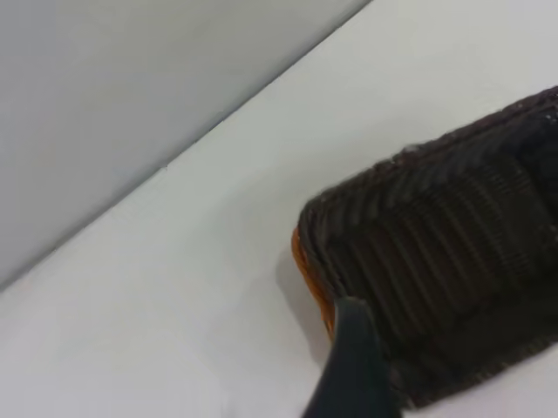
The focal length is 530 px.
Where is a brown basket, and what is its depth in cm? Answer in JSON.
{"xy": [440, 235], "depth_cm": 55.7}
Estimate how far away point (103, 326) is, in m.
0.564
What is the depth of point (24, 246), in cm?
58.4
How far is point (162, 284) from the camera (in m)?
0.584
